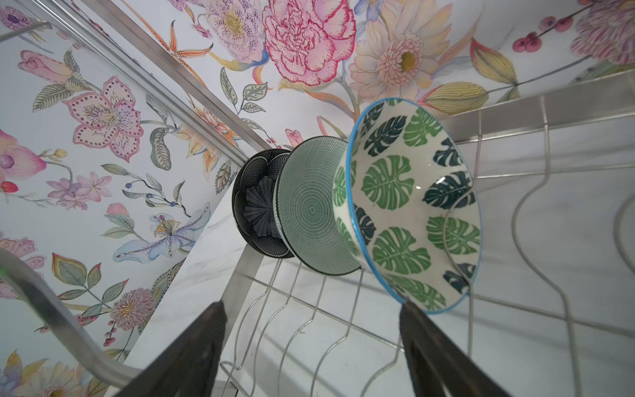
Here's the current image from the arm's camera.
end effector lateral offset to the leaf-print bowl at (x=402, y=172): 3.2 inches to the right.
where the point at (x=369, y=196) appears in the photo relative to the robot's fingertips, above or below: Above.
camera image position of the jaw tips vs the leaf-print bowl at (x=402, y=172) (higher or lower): Lower.
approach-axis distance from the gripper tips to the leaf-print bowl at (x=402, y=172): 4.3 inches.
